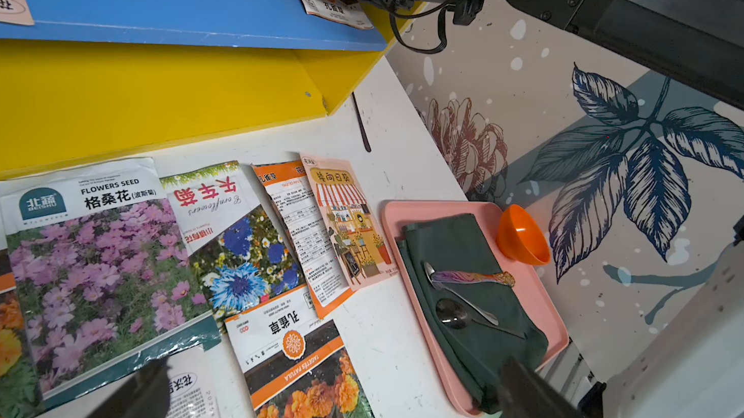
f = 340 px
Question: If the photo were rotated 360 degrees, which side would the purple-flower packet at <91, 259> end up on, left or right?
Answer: left

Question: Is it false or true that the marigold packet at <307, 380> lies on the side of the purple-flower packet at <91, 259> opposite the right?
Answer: false

